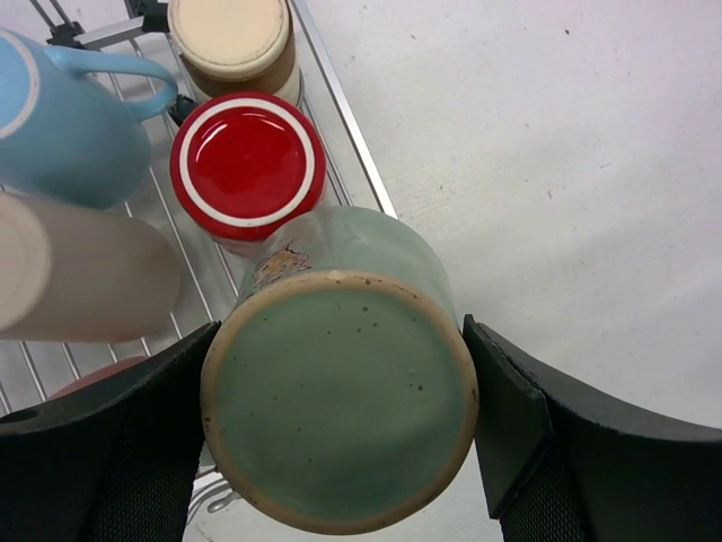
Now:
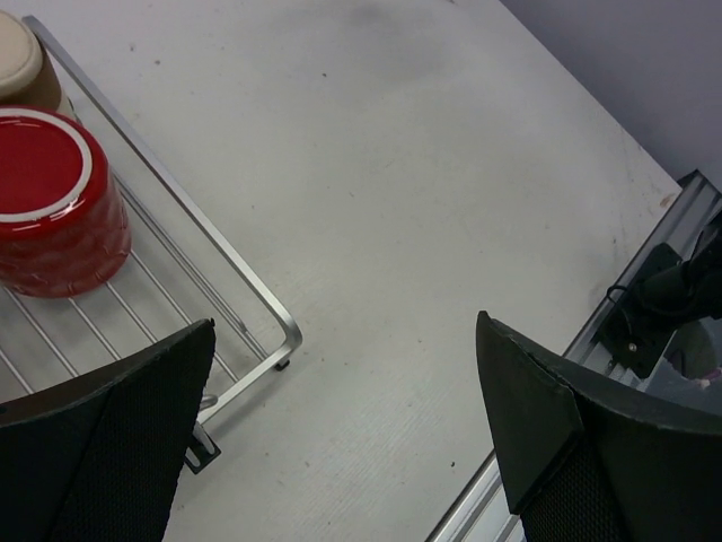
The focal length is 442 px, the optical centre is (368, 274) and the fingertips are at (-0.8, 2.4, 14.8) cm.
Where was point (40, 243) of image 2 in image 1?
[254, 243]
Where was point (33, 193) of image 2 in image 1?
[258, 198]
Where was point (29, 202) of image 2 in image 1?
[253, 207]
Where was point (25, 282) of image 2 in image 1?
[232, 251]
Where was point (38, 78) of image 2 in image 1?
[281, 55]
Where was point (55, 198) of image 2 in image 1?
[276, 207]
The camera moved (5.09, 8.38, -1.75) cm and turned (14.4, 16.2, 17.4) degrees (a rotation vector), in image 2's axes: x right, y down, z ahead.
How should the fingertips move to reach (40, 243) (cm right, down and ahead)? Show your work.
Same point in image 1: (254, 243)
Lens distortion: small
Without the rotation = (254, 243) rotated by (-14.4, -16.2, -17.4) degrees = (116, 420)
Disparity in y = 420 − 243 = 177 px
Pixels from centre = 420 − 274 = 146 px
Depth = (focal length × move down − pixels from centre × move ahead) / disparity = (442 × 8.38 − 146 × (-1.75)) / 177 = (3703.96 − (-255.5)) / 177 = 3959.46 / 177 = 22.4 cm
Right of the camera ≈ -16.9 cm
Down from the camera ≈ -1.6 cm
From the fingertips = (right, down, depth) − fingertips = (-16.9, -1.6, 22.4) − (-0.8, 2.4, 14.8) = (-16.1, -4.0, 7.6) cm
Between the fingers? no
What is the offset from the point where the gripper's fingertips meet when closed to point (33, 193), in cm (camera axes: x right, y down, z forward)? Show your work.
Same point in image 1: (258, 198)
Lens distortion: small
Without the rotation = (258, 198) rotated by (-14.4, -16.2, -17.4) degrees = (110, 368)
Disparity in y = 368 − 193 = 175 px
Pixels from centre = 368 − 274 = 94 px
Depth = (focal length × move down − pixels from centre × move ahead) / disparity = (442 × 8.38 − 94 × (-1.75)) / 175 = (3703.96 − (-164.5)) / 175 = 3868.46 / 175 = 22.1 cm
Right of the camera ≈ -17.0 cm
Down from the camera ≈ -4.1 cm
From the fingertips = (right, down, depth) − fingertips = (-17.0, -4.1, 22.1) − (-0.8, 2.4, 14.8) = (-16.2, -6.5, 7.3) cm
Between the fingers? no
